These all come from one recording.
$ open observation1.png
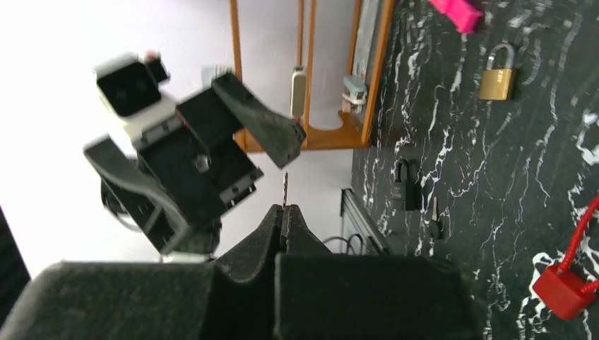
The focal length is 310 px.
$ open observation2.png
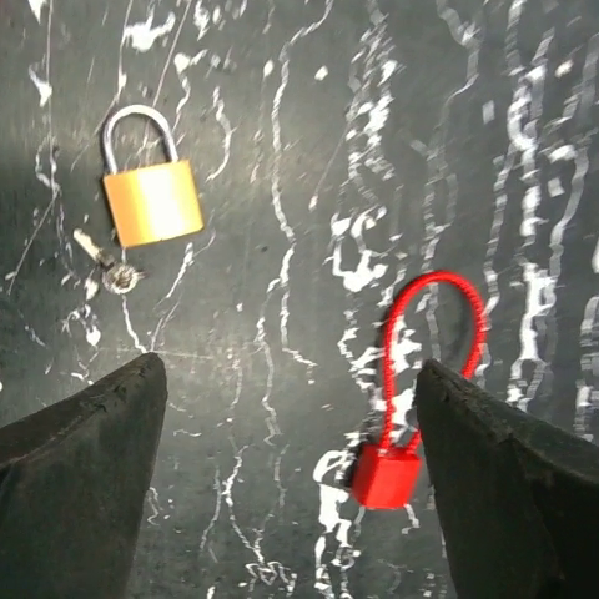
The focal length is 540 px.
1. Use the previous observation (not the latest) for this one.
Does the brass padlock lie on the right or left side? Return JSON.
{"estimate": "right"}
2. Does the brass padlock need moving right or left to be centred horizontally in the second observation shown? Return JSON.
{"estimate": "right"}
